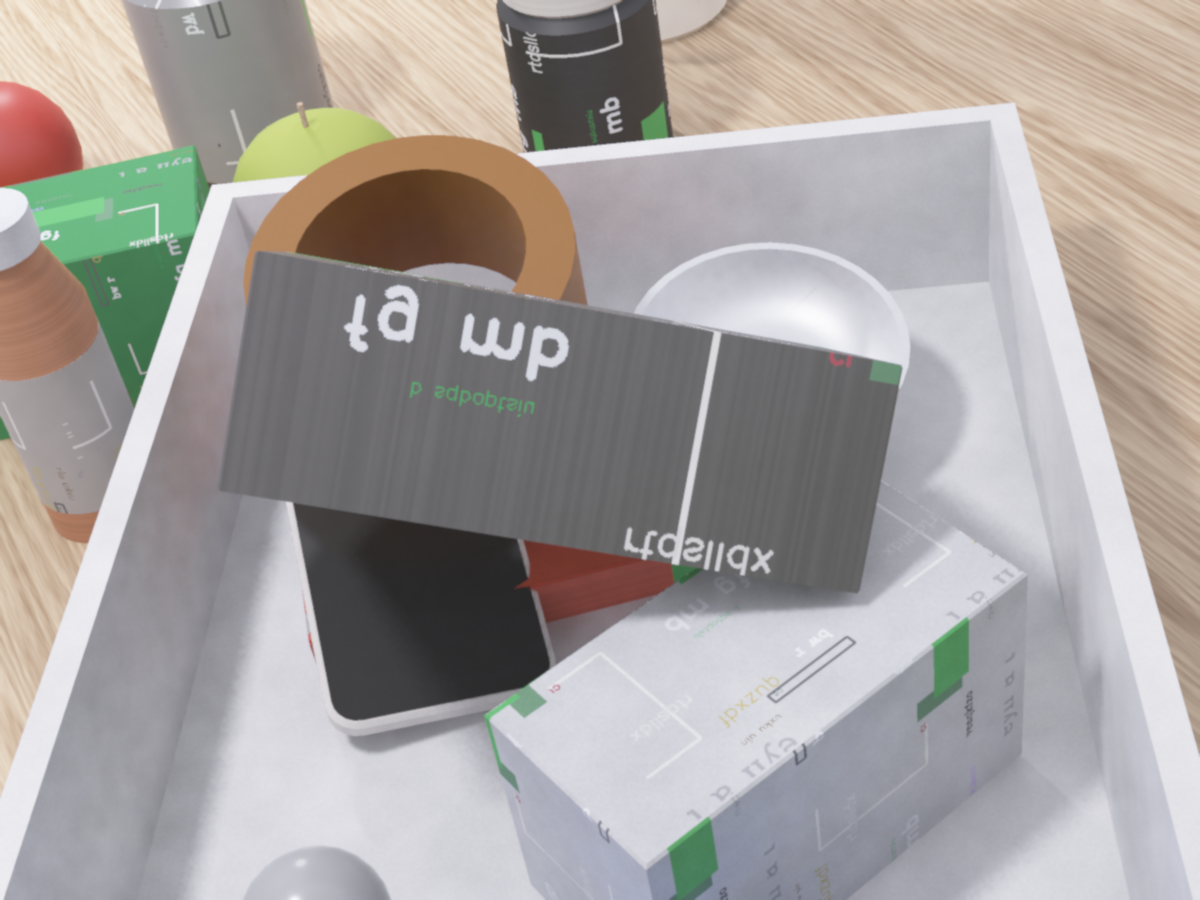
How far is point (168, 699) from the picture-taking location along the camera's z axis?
55.5cm

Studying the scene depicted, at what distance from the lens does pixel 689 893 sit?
42.8 centimetres

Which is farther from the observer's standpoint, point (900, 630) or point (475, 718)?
point (475, 718)

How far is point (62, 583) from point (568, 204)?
22.9cm

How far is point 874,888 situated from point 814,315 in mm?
219

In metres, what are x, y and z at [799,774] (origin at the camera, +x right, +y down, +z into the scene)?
(0.049, 0.080, 0.435)

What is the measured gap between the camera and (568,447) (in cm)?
44.5

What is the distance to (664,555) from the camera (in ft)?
1.48

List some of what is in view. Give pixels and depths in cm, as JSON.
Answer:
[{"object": "box", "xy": [556, 422], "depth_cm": 44.4}]

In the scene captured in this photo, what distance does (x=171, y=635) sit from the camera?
0.56 m

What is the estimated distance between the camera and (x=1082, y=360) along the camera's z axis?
52.8 centimetres

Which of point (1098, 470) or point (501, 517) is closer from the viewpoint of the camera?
point (501, 517)

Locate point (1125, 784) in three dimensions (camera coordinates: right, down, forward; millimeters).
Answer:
(138, 88, 464)

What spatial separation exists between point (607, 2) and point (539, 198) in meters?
0.17

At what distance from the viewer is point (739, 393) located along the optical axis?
0.45 metres

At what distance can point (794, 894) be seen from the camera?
462 mm

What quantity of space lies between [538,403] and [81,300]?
0.22m

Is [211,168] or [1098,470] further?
[211,168]
